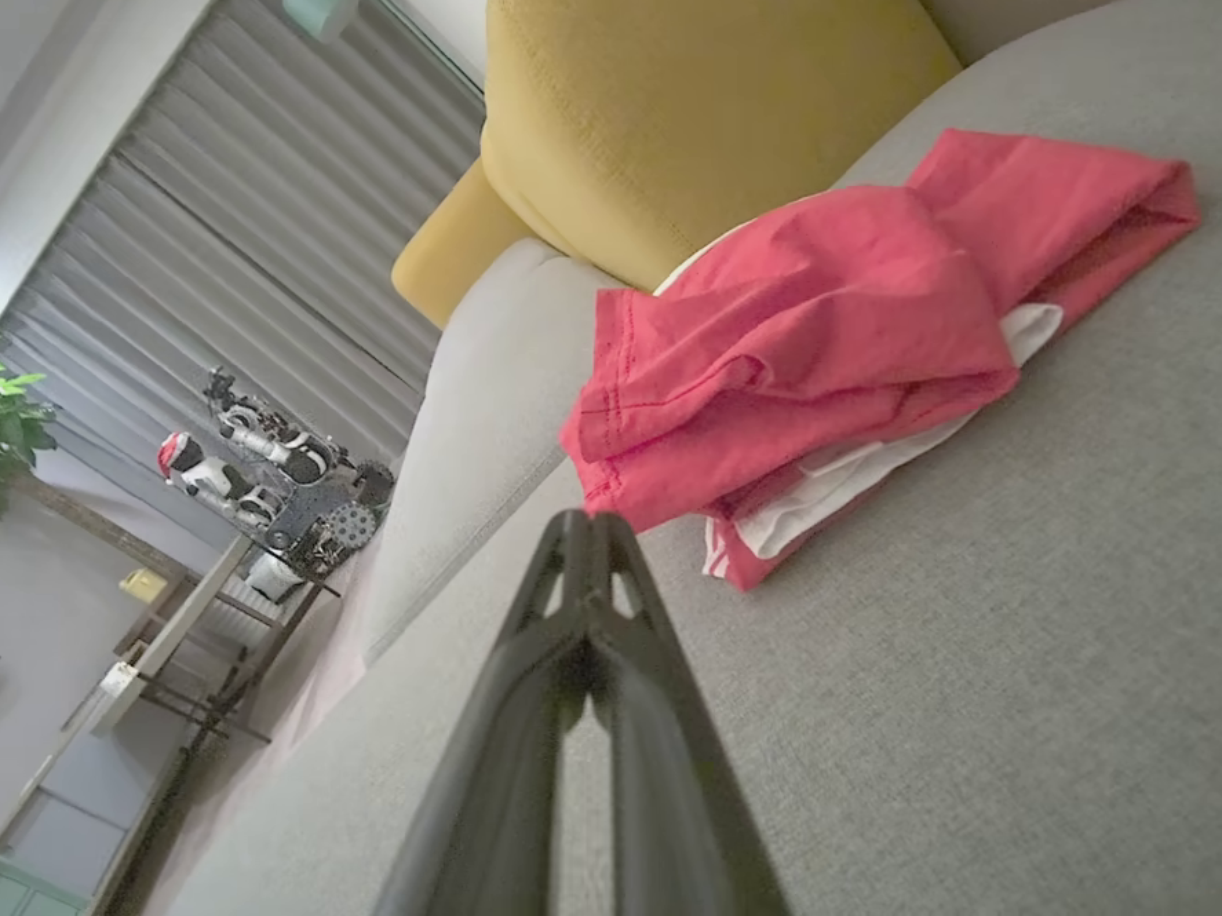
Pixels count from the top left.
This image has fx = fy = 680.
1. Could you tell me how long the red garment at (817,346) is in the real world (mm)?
Approximately 224mm
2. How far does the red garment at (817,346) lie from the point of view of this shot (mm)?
Approximately 223mm
